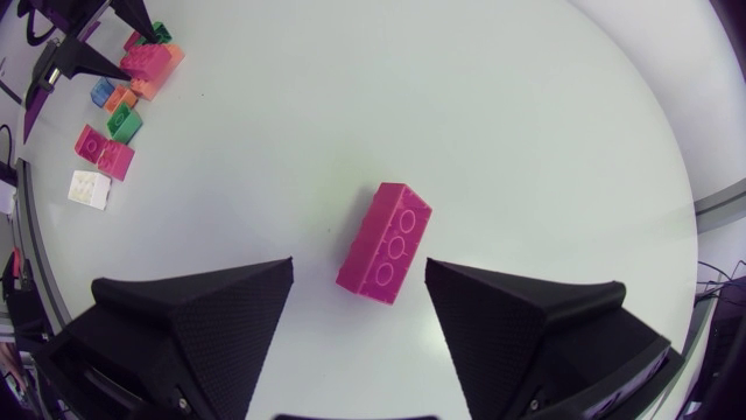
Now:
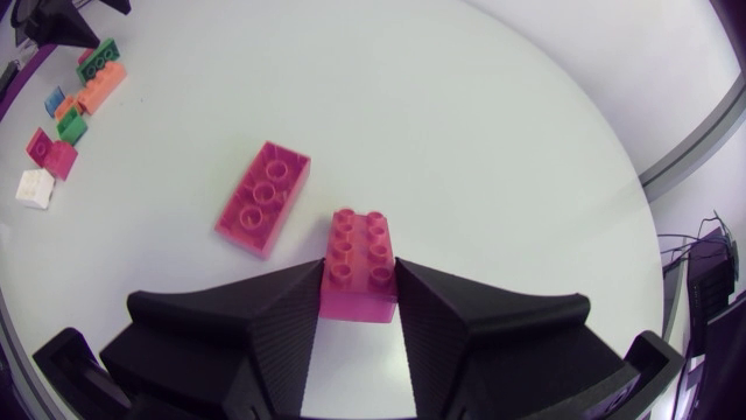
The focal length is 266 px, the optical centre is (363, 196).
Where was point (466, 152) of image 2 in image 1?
[547, 178]
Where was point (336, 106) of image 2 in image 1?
[423, 116]
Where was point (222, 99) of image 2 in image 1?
[296, 99]
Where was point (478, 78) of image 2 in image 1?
[564, 85]
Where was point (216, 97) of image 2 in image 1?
[289, 96]
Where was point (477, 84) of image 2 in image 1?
[563, 93]
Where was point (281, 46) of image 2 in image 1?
[358, 33]
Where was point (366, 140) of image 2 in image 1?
[453, 161]
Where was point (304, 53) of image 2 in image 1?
[386, 43]
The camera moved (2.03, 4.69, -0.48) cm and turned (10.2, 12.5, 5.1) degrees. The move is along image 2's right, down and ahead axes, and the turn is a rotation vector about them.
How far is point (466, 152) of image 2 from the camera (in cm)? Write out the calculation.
Match in image 1: (547, 178)
Lens distortion: too large to triangulate
Depth ≈ 21.7 cm
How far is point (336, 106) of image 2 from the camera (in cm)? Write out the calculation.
Match in image 1: (423, 116)
Lens distortion: small
Without the rotation = (423, 116) rotated by (-10.2, -12.5, -5.1) degrees = (358, 165)
Shift in y = 165 - 106 = 59 px
Pixels from centre = 165 - 196 = -31 px
Depth = (focal length × move down - pixels from centre × move ahead) / shift = (266 × 4.69 - (-31) × (-0.48)) / 59 = (1247.54 - 14.88) / 59 = 1232.66 / 59 = 20.9 cm
